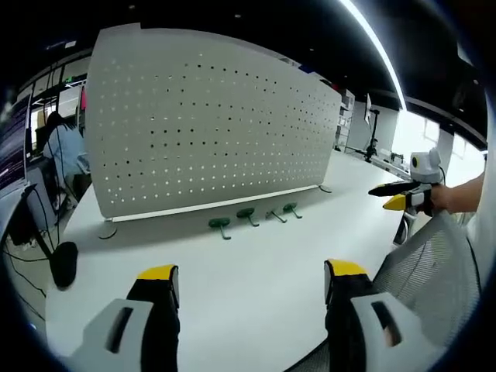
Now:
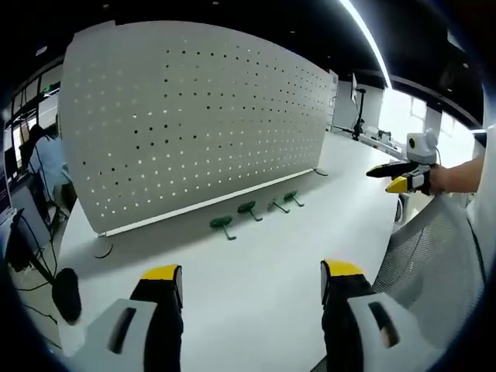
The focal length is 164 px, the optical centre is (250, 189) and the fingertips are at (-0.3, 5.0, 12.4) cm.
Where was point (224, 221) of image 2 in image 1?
[221, 222]
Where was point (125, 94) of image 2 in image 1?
[145, 97]
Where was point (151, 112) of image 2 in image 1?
[167, 117]
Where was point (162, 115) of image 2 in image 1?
[176, 121]
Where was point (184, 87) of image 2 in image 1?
[197, 98]
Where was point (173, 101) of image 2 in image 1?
[188, 109]
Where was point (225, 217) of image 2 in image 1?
[223, 218]
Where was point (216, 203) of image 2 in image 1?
[218, 207]
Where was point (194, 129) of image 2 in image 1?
[205, 136]
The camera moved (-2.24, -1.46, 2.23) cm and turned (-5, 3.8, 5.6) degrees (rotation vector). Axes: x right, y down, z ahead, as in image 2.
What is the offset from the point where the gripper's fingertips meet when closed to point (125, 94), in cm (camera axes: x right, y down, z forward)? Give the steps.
In image 1: (145, 97)
Lens distortion: too large to triangulate
Depth by eye ~ 15.9 cm
Right of the camera ~ -18.6 cm
Down from the camera ~ -14.2 cm
From the fingertips = (right, down, depth) - fingertips = (-18.6, -14.2, 15.9) - (-0.3, 5.0, 12.4) = (-18.3, -19.2, 3.5) cm
Between the fingers? no
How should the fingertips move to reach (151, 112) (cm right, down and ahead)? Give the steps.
In image 1: (167, 117)
Lens distortion: too large to triangulate
Depth by eye ~ 20.3 cm
Right of the camera ~ -15.5 cm
Down from the camera ~ -12.0 cm
From the fingertips = (right, down, depth) - fingertips = (-15.5, -12.0, 20.3) - (-0.3, 5.0, 12.4) = (-15.2, -17.0, 7.9) cm
Between the fingers? no
